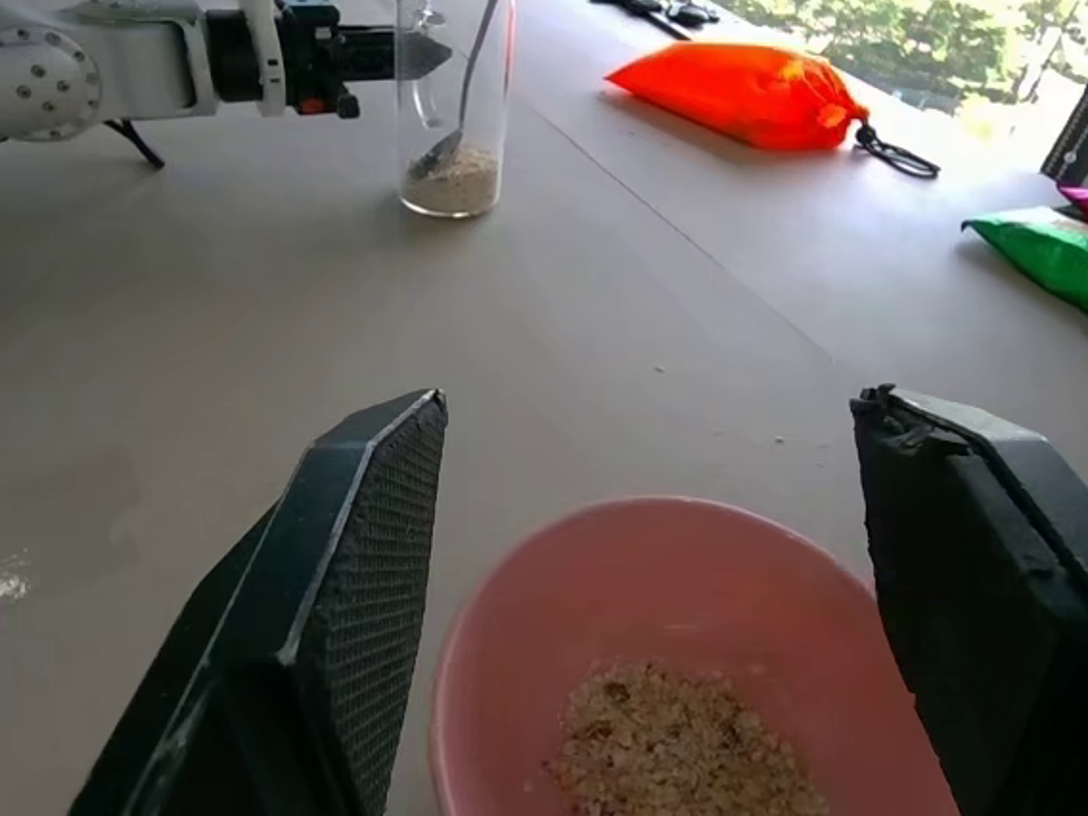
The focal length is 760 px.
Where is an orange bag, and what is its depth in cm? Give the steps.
Position in the image: (767, 96)
Edges: (768, 149), (785, 51)
Apparent size = sqrt((785 - 768)^2 + (149 - 51)^2) = 99 px
True size ≈ 7.4 cm
Depth = focal length * true size / apparent size = 760 * 7.4 / 99 = 56.8 cm
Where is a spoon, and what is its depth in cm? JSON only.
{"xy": [433, 159], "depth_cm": 41.2}
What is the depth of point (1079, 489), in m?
0.068
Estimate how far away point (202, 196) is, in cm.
41.2
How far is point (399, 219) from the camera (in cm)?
43.5
